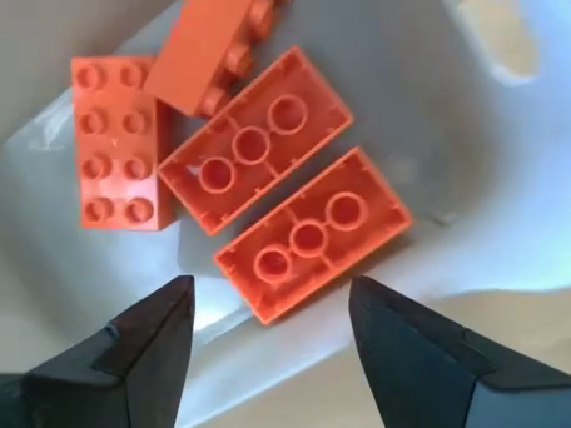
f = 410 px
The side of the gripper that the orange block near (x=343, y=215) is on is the right.
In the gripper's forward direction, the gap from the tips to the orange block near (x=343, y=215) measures 0.04 meters.
